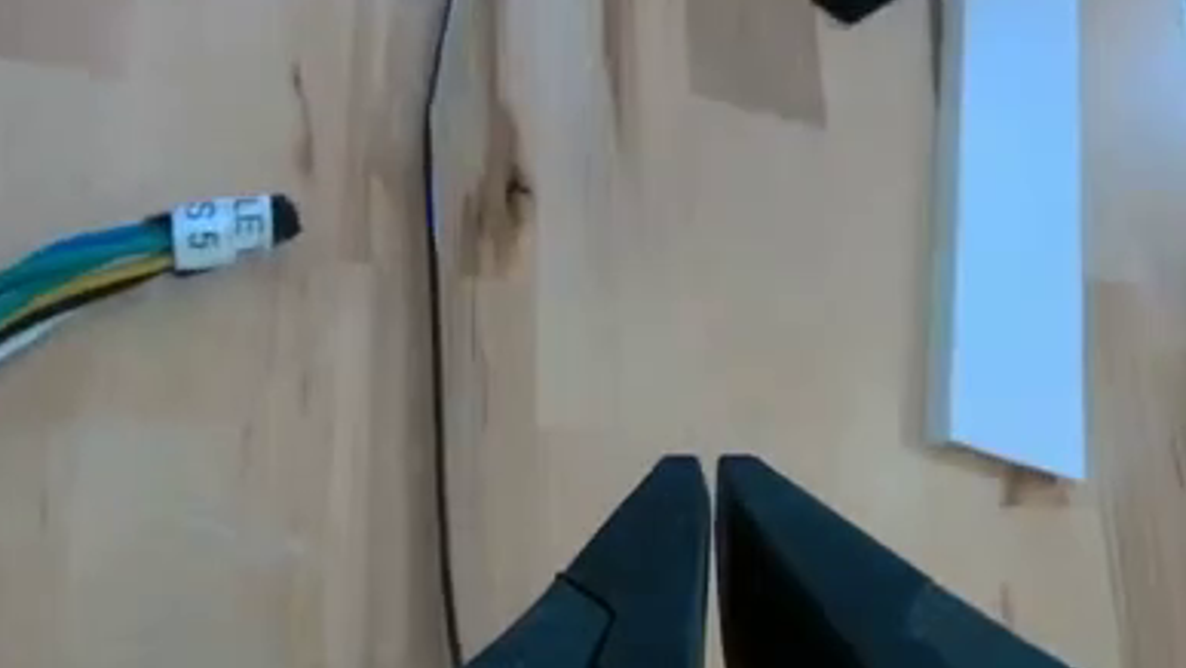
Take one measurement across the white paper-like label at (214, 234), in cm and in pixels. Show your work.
Physical span ≈ 1.7 cm
Endpoints: (173, 234), (271, 234)
Apparent span = 271 − 173 = 98 px
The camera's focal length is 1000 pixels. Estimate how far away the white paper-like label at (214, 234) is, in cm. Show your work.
Distance from the camera = focal length × physical span / apparent span = 1000 × 1.7 / 98 = 17.3 cm
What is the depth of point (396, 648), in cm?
19.2
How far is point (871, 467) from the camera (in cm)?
25.8
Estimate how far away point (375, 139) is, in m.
0.217
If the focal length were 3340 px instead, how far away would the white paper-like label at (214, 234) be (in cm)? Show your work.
Distance from the camera = focal length × physical span / apparent span = 3340 × 1.7 / 98 = 57.9 cm
